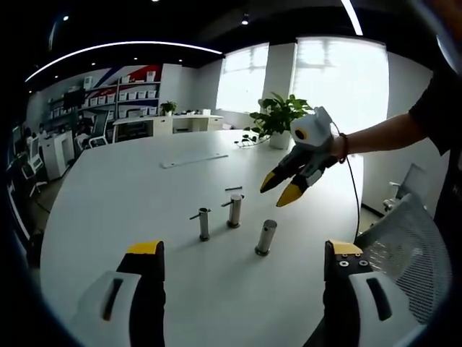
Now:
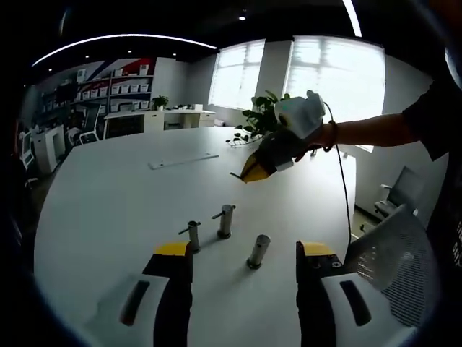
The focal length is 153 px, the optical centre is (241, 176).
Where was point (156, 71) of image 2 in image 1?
[163, 78]
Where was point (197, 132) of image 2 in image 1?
[206, 135]
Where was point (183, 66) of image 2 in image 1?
[190, 71]
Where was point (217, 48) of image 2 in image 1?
[222, 53]
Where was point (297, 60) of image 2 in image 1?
[301, 62]
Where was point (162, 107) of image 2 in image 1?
[170, 112]
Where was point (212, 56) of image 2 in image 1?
[218, 61]
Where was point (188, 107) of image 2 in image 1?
[196, 112]
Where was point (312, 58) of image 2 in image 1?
[316, 59]
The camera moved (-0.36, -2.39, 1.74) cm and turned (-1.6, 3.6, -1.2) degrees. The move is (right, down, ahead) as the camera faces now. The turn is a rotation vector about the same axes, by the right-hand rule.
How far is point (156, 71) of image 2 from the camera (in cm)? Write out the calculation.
Same point in image 1: (163, 78)
Lens distortion: too large to triangulate
Depth by eye ≈ 371.1 cm
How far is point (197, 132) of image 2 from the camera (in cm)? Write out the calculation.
Same point in image 1: (206, 135)
Lens distortion: small
With the camera's turn undone = (206, 135) rotated by (1.6, -3.6, 1.2) degrees = (196, 129)
Parallax in y = 129 - 132 = -3 px, too small to triangulate
Depth by eye ≈ 103.5 cm
